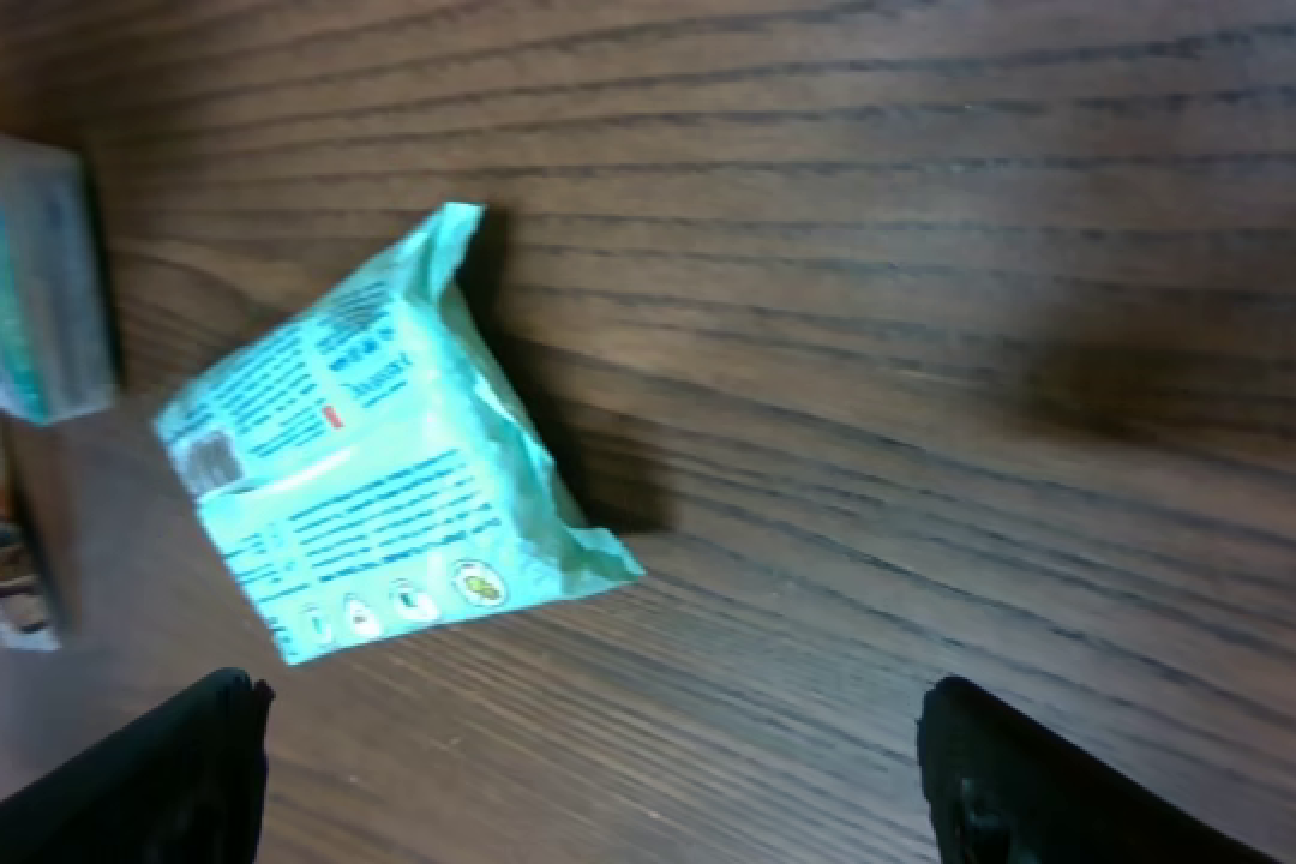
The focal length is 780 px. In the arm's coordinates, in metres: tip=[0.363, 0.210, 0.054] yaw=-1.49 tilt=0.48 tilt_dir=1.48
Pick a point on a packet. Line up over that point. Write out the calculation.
Packet: at (368, 481)
Where the gripper would land: (763, 516)
Offset right in the image ~ -0.075 m
Offset up in the image ~ 0.001 m
Image right, in the arm's axes = (cos(yaw), sin(yaw)) = (cos(-1.49), sin(-1.49)) = (0.081, -0.997)
Image up, in the arm's axes = (-sin(yaw), cos(yaw)) = (0.997, 0.081)
Move = offset right * image right + offset up * image up = -0.075 * (0.081, -0.997) + 0.001 * (0.997, 0.081) = (-0.005, 0.075) m
Goal = tip + move = (0.363, 0.210) + (-0.005, 0.075) = (0.358, 0.285) m
Length of the move = sqrt((-0.005)**2 + 0.075**2) = 0.075 m
Lined up to begin with (within 0.02 m)? 0.075 >= 0.02, so no
